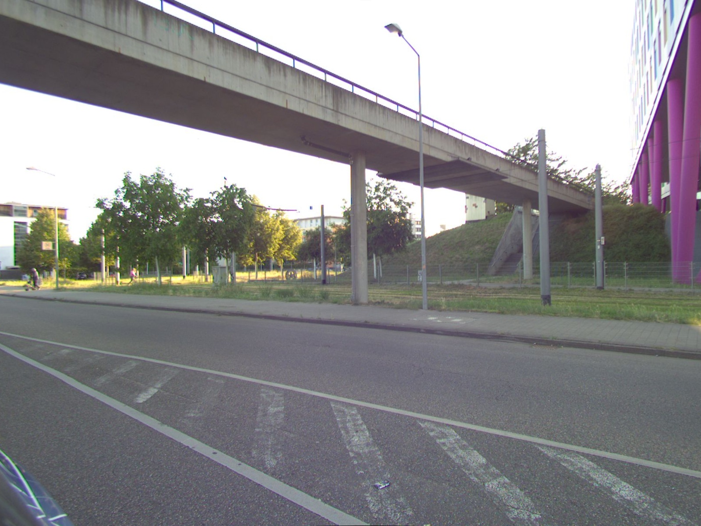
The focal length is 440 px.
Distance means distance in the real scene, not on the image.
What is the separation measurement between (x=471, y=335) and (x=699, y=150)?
62.7ft

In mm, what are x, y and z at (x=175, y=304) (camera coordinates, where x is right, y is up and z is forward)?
(-7530, -1731, 19250)

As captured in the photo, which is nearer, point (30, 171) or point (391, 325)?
point (391, 325)

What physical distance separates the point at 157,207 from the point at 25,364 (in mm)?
22270

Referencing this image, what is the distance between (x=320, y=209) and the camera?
34.7 meters

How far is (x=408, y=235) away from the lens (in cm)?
3367

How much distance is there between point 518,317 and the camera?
11.8m

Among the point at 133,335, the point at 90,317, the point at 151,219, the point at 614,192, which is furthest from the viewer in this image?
the point at 614,192

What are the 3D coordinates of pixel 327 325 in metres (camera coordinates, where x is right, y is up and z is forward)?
(-0.63, -1.72, 12.40)

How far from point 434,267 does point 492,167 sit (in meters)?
18.4

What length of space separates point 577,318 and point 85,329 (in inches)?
501

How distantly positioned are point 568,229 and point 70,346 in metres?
37.0

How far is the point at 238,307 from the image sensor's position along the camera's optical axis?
16.9 meters

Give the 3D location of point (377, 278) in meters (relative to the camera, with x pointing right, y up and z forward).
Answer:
(2.14, -1.25, 34.84)

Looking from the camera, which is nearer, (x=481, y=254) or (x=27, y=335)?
(x=27, y=335)

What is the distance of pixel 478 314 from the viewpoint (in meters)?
12.6

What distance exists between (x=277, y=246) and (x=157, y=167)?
27128mm

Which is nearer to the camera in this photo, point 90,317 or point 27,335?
point 27,335

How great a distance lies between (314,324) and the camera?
41.4ft

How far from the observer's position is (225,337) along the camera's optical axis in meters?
9.95

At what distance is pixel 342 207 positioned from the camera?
37881mm

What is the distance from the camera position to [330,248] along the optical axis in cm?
4003

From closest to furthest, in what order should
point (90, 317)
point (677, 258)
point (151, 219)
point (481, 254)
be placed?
point (90, 317), point (677, 258), point (151, 219), point (481, 254)
